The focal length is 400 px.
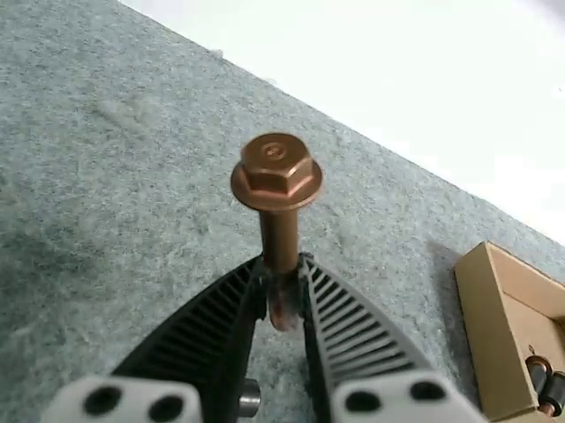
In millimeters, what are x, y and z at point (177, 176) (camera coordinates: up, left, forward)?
(25, 74, 278)

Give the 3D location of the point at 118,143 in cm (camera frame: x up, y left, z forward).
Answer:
(4.7, 11.1, 27.0)

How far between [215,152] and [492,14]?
298 mm

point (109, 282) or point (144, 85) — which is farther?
point (144, 85)

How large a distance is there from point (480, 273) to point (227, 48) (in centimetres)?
32.8

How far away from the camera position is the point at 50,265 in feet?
0.644

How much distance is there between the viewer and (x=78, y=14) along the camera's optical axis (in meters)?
0.341

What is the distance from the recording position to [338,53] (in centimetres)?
41.5

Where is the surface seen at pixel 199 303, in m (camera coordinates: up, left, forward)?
(-0.025, 0.023, 0.109)

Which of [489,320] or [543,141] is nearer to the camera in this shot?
[489,320]

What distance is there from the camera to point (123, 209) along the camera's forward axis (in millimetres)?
238

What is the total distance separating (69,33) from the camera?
1.043ft

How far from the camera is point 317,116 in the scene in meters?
0.445

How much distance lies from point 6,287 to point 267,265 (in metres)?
0.133

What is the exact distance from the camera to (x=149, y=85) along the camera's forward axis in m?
0.328

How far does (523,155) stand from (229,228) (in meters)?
0.403

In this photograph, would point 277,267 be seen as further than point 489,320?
No

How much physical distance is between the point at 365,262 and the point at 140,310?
184mm

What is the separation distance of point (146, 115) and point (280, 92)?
0.589 feet

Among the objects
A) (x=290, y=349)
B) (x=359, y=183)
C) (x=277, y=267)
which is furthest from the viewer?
(x=359, y=183)

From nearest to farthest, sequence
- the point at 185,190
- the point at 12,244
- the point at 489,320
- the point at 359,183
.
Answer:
the point at 12,244
the point at 185,190
the point at 489,320
the point at 359,183

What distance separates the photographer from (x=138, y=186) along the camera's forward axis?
25.5cm

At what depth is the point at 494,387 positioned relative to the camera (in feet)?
0.918
